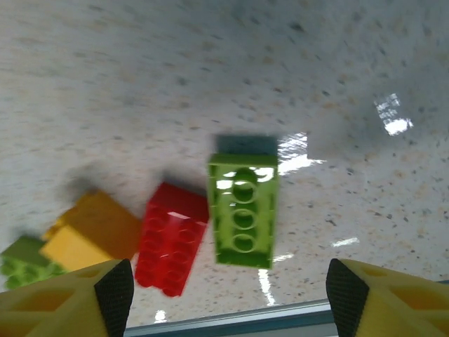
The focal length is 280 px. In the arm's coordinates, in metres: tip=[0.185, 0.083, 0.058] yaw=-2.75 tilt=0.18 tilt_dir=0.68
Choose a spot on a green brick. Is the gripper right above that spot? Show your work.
Green brick: pixel (243, 210)
Where the gripper would land: (244, 202)
Offset right in the picture ≈ 0.000 m
Offset up in the picture ≈ -0.009 m
Picture right, in the arm's axes = (cos(yaw), sin(yaw)) = (cos(-2.75), sin(-2.75)) = (-0.924, -0.382)
Picture up, in the arm's axes = (-sin(yaw), cos(yaw)) = (0.382, -0.924)
Move = offset right × picture right + offset up × picture up = 0.000 × (-0.924, -0.382) + (-0.009) × (0.382, -0.924) = (-0.003, 0.008) m
Target = tip + move = (0.185, 0.083) + (-0.003, 0.008) = (0.182, 0.091) m
Distance to move = √((-0.003)² + 0.008²) = 0.009 m
Lined up (within 0.02 m)? 0.009 < 0.02, so yes
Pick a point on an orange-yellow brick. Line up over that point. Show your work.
Orange-yellow brick: pixel (95, 232)
Where the gripper would land: (244, 202)
Offset right in the picture ≈ -0.075 m
Offset up in the picture ≈ -0.020 m
Picture right, in the arm's axes = (cos(yaw), sin(yaw)) = (cos(-2.75), sin(-2.75)) = (-0.924, -0.382)
Picture up, in the arm's axes = (-sin(yaw), cos(yaw)) = (0.382, -0.924)
Move = offset right × picture right + offset up × picture up = -0.075 × (-0.924, -0.382) + (-0.020) × (0.382, -0.924) = (0.062, 0.047) m
Target = tip + move = (0.185, 0.083) + (0.062, 0.047) = (0.247, 0.130) m
Distance to move = √(0.062² + 0.047²) = 0.078 m
Lined up already (within 0.02 m)? 0.078 ≥ 0.02, so no
